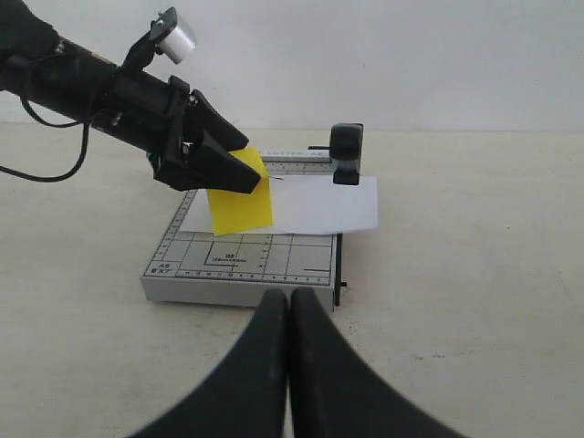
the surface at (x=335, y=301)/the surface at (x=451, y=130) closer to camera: The surface at (x=335, y=301)
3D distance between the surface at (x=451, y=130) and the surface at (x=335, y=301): 0.37 meters
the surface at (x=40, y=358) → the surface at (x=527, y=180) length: 0.56 meters
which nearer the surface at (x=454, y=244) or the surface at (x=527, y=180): The surface at (x=454, y=244)
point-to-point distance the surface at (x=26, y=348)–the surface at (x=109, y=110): 0.23 meters
